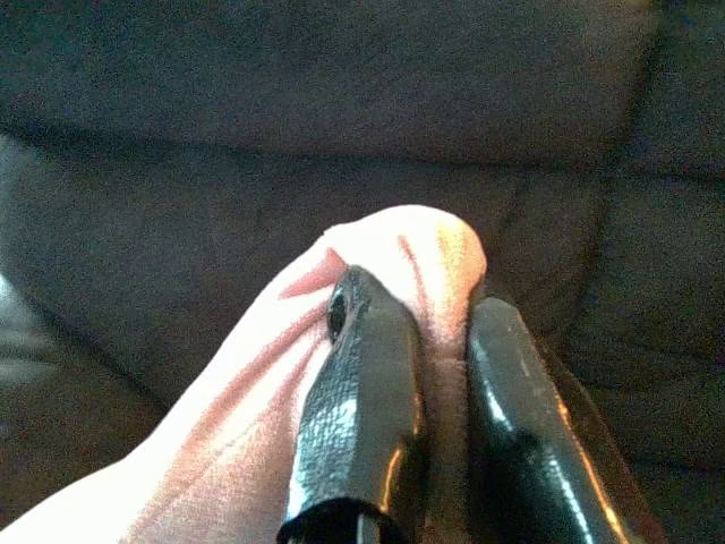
Question: Can you measure the pink fabric at (436, 266) to the surface at (218, 419), in centimetres?
Answer: 5.3cm.

Question: Give the range difference of the surface at (193, 255) relative to the pink fabric at (436, 266). Use centimetres.
Answer: 37.3cm.

Question: camera to the surface at (258, 478) distance pls
Use centimetres.
Answer: 8.2cm.

Question: How far does the surface at (289, 428) lie from the point of view of this shot, in centimetres?
Answer: 8.9cm.

Question: Of the two, the surface at (392, 372) and the surface at (218, 419), which is closest to the camera?
Answer: The surface at (392, 372).

Question: Range to the surface at (309, 350), in centimetres?
Answer: 9.7cm.

